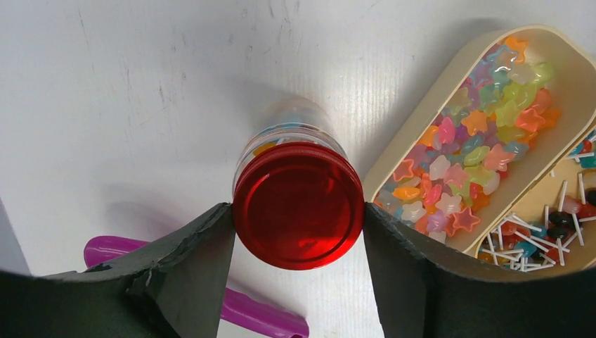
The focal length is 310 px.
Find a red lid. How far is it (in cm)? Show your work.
Location: (299, 200)
Opposite edges: (232, 205), (363, 205)
Apparent span = 363 - 232 = 131 px
Physical span ≈ 5.8 cm
Depth = focal length × physical span / apparent span = 310 × 5.8 / 131 = 13.7 cm
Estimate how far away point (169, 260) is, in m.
0.079
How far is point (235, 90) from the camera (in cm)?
25.1
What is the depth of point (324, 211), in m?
0.135
